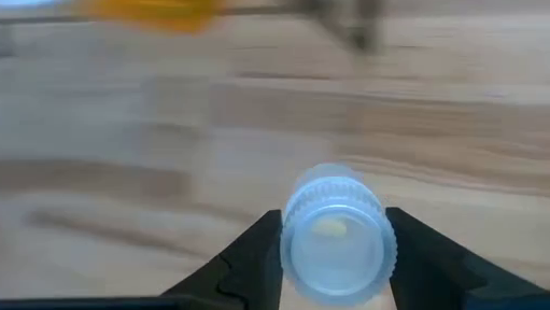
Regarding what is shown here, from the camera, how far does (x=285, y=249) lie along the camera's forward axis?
85 mm

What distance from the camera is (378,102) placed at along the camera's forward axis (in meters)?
0.27

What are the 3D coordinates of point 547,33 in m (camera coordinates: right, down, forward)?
(0.185, -0.082, 0.222)

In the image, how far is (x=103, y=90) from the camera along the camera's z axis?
36.7 centimetres

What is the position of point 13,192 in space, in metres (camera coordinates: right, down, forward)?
(-0.309, 0.044, 0.433)

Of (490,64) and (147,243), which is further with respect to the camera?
(147,243)

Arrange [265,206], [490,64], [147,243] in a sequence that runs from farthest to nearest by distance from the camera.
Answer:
[147,243] > [265,206] > [490,64]

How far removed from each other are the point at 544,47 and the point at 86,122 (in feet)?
1.35

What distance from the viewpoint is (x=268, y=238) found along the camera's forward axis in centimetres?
8.4

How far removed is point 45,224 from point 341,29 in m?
0.40

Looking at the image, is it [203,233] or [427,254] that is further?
[203,233]

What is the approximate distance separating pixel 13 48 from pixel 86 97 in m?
0.11

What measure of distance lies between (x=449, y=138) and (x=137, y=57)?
0.29 m

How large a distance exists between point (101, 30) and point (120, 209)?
0.18 metres

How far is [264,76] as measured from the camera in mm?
302

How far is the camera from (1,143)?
42.8 cm

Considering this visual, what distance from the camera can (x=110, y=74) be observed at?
0.36 m

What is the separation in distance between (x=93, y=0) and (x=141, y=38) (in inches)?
2.65

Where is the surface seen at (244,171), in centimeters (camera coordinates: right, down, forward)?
(-2.7, 1.5, 32.0)

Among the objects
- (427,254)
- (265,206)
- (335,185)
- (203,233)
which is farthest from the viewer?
(203,233)

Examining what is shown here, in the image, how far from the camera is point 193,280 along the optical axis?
0.06 meters

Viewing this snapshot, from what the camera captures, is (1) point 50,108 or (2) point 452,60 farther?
(1) point 50,108

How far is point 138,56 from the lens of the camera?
1.137 ft
